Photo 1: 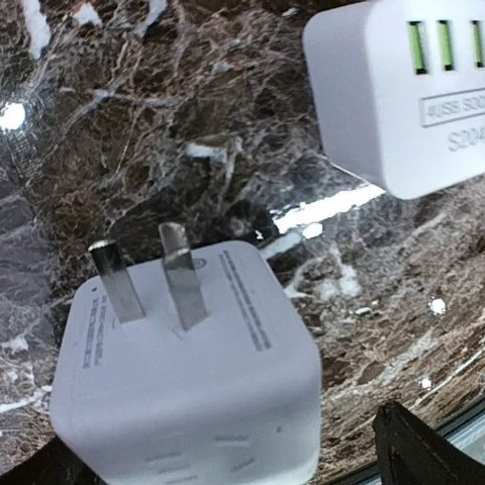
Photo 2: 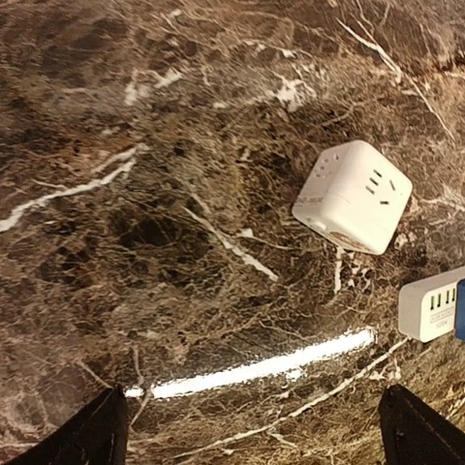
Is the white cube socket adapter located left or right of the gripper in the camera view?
right
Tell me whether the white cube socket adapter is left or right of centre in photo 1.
right
